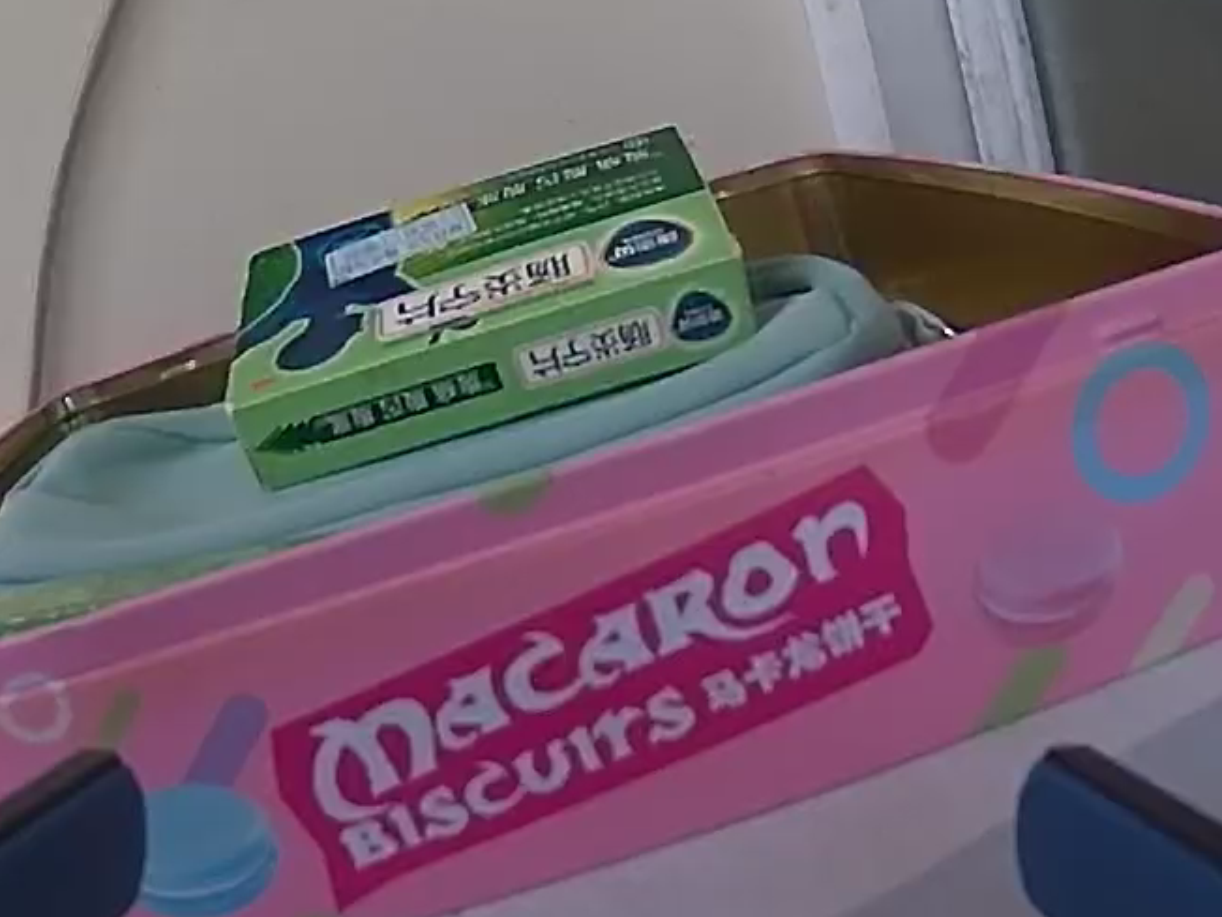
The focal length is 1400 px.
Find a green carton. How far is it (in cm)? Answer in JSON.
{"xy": [568, 278], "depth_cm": 30.8}
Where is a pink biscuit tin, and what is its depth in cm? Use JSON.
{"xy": [632, 651], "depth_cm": 21.6}
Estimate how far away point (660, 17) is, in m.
0.566
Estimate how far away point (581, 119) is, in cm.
56.0
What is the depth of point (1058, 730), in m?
0.225
